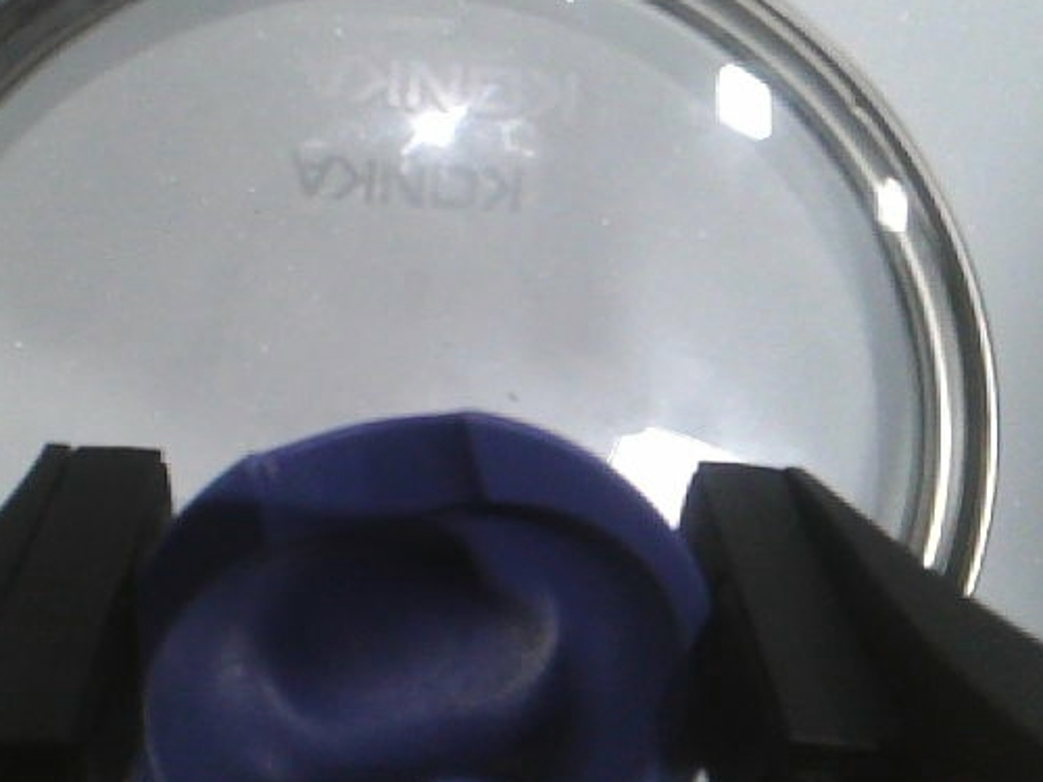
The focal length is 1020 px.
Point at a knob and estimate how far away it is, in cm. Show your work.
Position in the image: (424, 622)
Edges: (142, 627), (704, 627)
Span in pixels = 704 − 142 = 562 px
Physical span ≈ 5.1 cm
Depth = focal length × physical span / span in pixels = 1020 × 5.1 / 562 = 9.3 cm
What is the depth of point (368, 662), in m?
0.098
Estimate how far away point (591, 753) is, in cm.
9.8
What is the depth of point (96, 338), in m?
0.154
